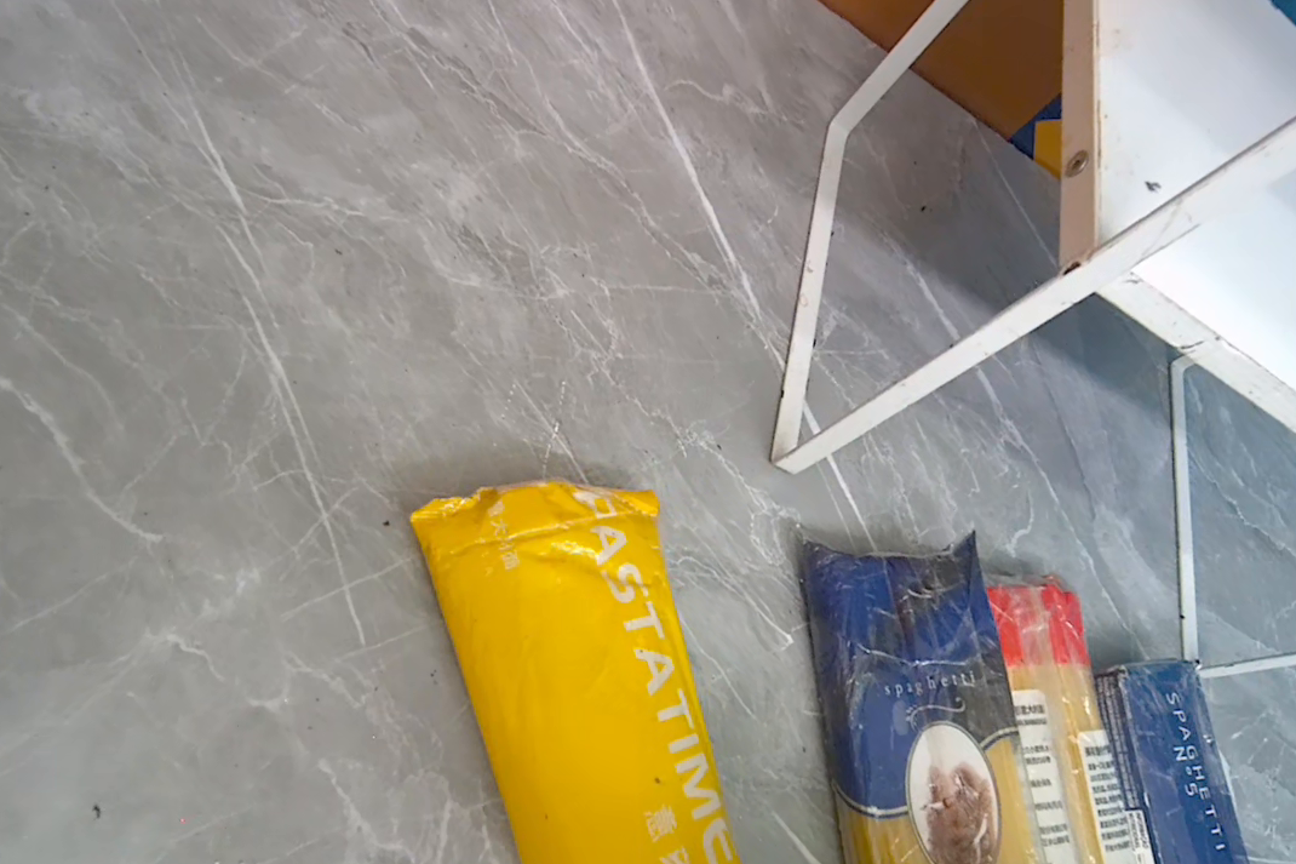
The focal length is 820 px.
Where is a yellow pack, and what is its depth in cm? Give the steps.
Pixel: (545, 558)
Opposite edges: (487, 752), (695, 685)
Size in pixels = sqrt((695 - 487)**2 + (752 - 685)**2) = 219 px
True size ~ 7.1 cm
Depth = focal length * true size / size in pixels = 820 * 7.1 / 219 = 26.6 cm
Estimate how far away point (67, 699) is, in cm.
22.8
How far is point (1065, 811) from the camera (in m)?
0.347
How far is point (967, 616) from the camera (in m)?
0.341
